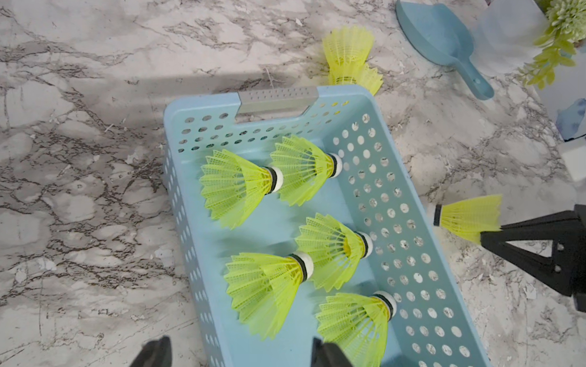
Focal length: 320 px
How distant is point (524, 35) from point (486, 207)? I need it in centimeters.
Approximately 29.6 centimetres
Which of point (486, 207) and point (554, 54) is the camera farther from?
Point (554, 54)
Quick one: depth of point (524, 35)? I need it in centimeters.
Approximately 54.0 centimetres
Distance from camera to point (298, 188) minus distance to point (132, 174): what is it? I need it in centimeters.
Approximately 5.4 centimetres
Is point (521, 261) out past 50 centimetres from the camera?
No
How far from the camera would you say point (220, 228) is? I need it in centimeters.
Approximately 29.3 centimetres
